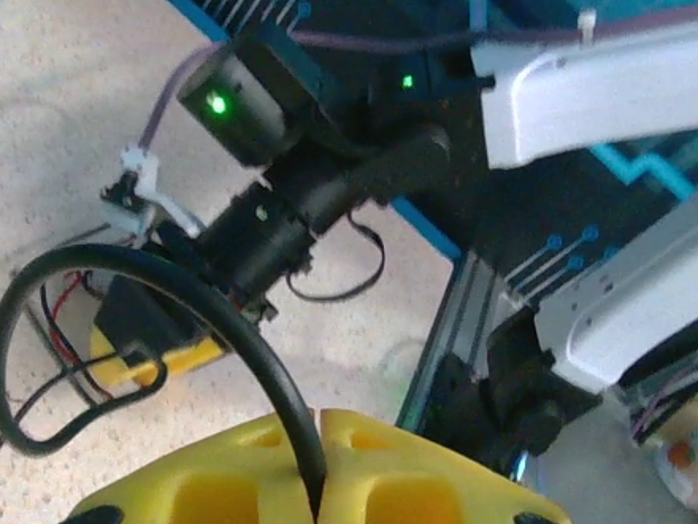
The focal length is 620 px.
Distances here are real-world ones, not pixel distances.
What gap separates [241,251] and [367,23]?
1.561 feet

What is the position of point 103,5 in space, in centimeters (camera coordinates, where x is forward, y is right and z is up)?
(64.0, -26.8, 28.0)

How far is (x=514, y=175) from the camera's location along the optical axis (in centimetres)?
76.0

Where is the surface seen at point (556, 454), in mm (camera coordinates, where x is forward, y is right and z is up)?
(673, 215, -200)

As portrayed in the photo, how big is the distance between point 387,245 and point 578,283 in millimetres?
262

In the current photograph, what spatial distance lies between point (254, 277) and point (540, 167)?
0.492 meters

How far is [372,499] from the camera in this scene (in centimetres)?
7.3

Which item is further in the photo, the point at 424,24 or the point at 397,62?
the point at 424,24

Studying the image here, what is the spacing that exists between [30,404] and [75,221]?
5.93 inches

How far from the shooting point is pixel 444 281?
73.9 cm

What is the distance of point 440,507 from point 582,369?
1.370ft

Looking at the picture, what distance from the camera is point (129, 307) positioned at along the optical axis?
1.122 feet

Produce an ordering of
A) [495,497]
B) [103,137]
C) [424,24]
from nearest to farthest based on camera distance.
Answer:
[495,497]
[103,137]
[424,24]

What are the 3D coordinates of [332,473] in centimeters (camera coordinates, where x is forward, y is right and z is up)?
(7.3, -0.2, -2.4)

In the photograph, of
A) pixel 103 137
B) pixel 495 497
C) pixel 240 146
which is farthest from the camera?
pixel 103 137

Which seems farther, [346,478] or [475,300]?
[475,300]

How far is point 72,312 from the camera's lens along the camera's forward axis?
1.332 ft

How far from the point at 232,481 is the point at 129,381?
0.356m

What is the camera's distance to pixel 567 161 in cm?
73.3

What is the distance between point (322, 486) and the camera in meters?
0.070

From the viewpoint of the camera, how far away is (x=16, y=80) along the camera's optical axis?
494 millimetres

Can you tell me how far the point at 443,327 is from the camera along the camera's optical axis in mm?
680

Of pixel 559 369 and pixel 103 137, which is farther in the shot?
pixel 103 137
